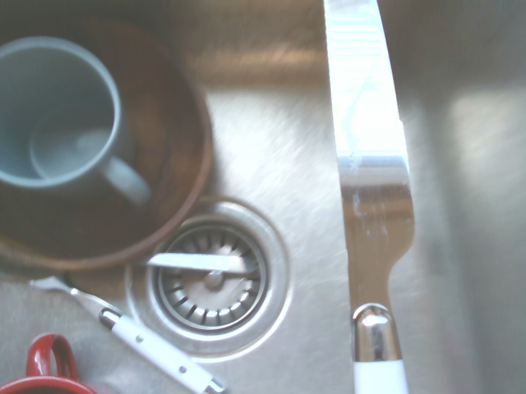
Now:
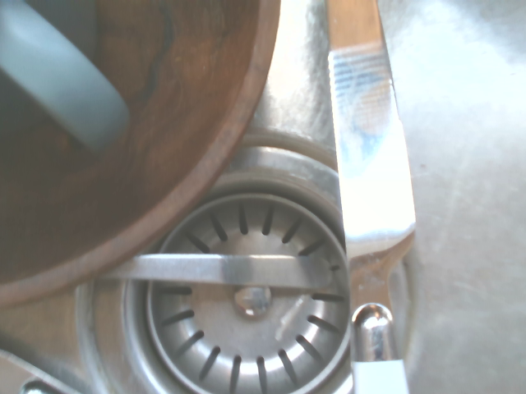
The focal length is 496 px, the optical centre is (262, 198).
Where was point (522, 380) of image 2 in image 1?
[338, 316]
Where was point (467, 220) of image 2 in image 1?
[312, 237]
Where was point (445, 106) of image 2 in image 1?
[302, 181]
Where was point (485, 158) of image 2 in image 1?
[321, 206]
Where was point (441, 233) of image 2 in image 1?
[300, 244]
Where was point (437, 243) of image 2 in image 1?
[298, 248]
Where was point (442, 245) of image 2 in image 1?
[300, 250]
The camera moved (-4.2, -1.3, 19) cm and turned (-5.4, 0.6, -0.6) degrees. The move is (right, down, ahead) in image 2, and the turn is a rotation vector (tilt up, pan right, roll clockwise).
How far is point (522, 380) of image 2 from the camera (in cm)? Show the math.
Same point in image 1: (338, 316)
Lens distortion: small
Without the rotation = (338, 316) rotated by (5.4, -0.6, 0.6) degrees = (330, 268)
Parallax in x = 330 − 522 = -192 px
Pixels from centre = 330 − 262 = 68 px
Depth = (focal length × move right − pixels from centre × move ahead) / parallax = (496 × (-4.2) − 68 × 19) / (-192) = (-2083.2 − 1292) / (-192) = -3375.2 / (-192) = 17.6 cm
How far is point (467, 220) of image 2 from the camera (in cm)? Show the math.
Same point in image 1: (312, 237)
Lens distortion: small
Without the rotation = (312, 237) rotated by (5.4, -0.6, 0.6) degrees = (306, 191)
Parallax in x = 306 − 467 = -161 px
Pixels from centre = 306 − 262 = 44 px
Depth = (focal length × move right − pixels from centre × move ahead) / parallax = (496 × (-4.2) − 44 × 19) / (-161) = (-2083.2 − 836) / (-161) = -2919.2 / (-161) = 18.1 cm
